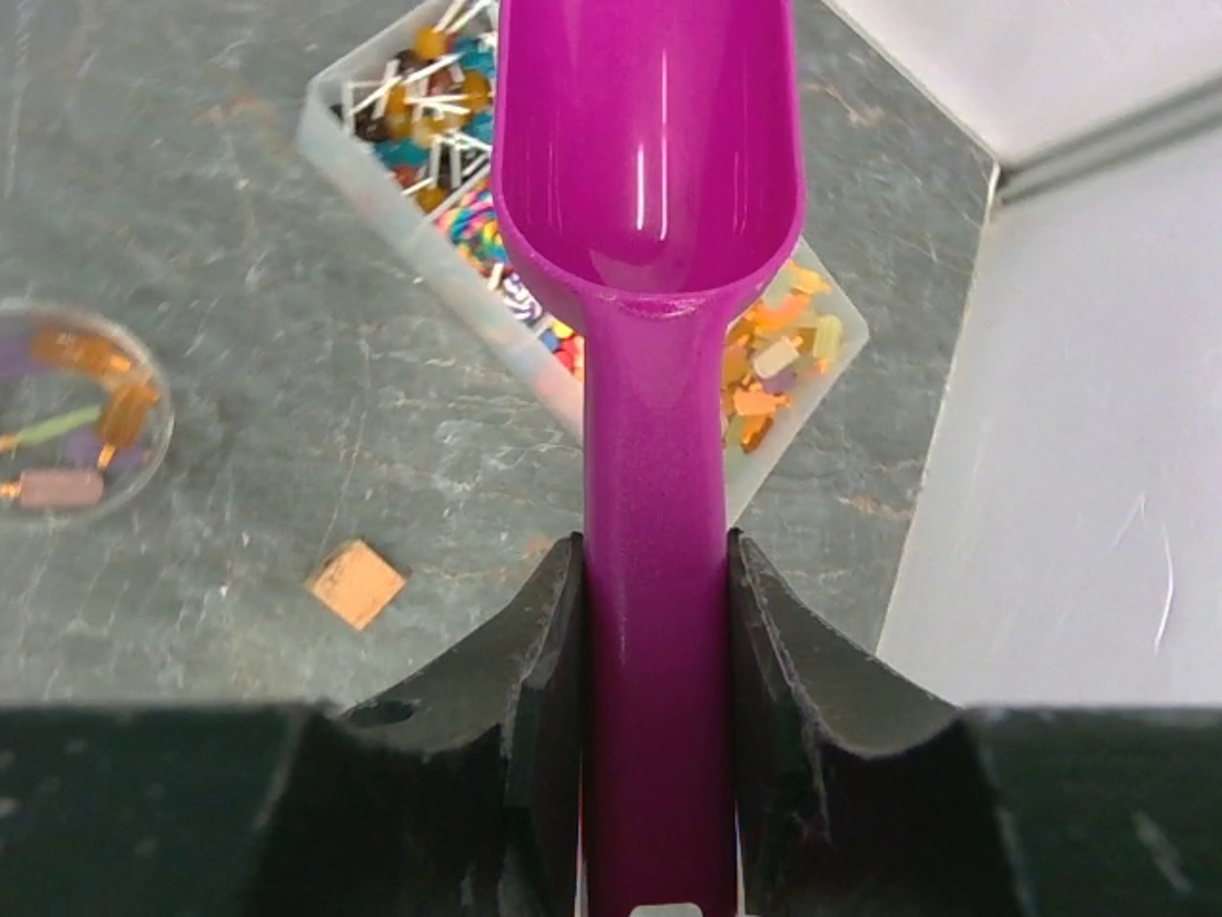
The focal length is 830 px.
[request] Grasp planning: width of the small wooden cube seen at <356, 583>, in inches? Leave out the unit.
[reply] 1.2
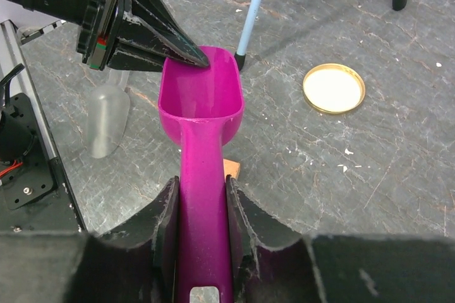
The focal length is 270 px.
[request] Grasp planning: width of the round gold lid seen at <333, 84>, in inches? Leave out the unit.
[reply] 3.4
